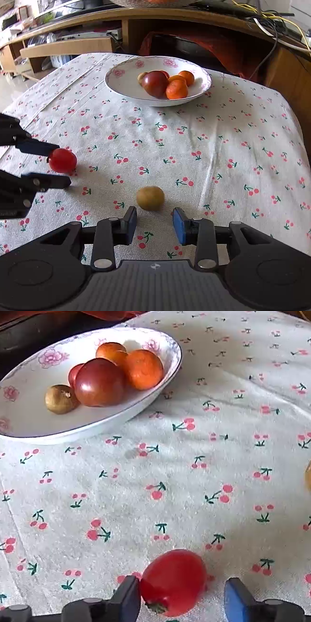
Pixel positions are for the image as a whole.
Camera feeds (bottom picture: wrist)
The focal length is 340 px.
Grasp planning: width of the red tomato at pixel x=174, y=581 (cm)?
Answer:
2.7 centimetres
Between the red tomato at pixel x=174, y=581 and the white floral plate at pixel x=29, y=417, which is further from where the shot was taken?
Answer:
the white floral plate
